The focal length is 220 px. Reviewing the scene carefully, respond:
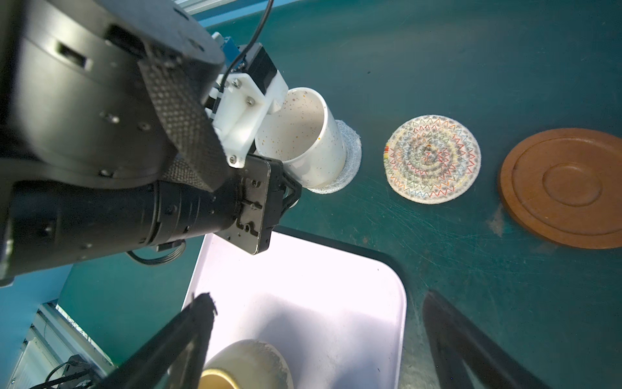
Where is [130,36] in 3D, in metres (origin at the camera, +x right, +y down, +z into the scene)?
(-0.057, -0.042, 0.068)

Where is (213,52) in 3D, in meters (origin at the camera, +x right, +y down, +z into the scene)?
(-0.040, -0.048, 0.088)

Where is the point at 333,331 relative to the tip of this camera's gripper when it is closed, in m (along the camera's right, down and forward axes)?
(0.025, 0.116, 0.161)

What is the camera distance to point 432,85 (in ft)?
0.97

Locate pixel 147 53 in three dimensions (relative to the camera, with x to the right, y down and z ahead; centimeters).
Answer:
(-5.3, -3.8, 7.0)

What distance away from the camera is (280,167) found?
0.528 feet

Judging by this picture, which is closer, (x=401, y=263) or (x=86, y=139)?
(x=86, y=139)

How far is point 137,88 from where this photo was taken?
0.248 ft

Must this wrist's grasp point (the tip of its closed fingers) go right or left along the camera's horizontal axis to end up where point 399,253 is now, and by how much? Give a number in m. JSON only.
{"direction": "right", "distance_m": 0.102}

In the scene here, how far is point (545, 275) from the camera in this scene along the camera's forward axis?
0.662ft

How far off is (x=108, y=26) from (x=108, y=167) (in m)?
0.05

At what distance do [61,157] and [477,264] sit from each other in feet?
1.01

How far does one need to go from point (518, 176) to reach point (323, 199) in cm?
21.6

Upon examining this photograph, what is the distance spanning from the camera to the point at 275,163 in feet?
0.52

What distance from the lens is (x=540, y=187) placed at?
0.707 ft

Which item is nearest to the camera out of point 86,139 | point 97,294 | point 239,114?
point 86,139

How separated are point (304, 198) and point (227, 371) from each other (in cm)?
19.7

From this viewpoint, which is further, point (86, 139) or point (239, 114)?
point (239, 114)

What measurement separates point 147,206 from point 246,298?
0.820ft

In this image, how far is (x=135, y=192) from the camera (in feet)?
0.34

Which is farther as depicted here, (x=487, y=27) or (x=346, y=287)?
(x=487, y=27)

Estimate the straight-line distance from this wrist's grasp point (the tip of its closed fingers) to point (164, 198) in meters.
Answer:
0.09

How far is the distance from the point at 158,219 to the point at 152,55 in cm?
7.7

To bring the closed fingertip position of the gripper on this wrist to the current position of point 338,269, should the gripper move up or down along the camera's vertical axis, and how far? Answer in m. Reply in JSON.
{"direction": "down", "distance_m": 0.054}

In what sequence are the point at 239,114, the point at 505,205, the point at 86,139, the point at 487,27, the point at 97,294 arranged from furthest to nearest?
1. the point at 97,294
2. the point at 487,27
3. the point at 505,205
4. the point at 239,114
5. the point at 86,139

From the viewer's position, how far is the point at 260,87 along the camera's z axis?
0.17m

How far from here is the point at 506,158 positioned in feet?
0.76
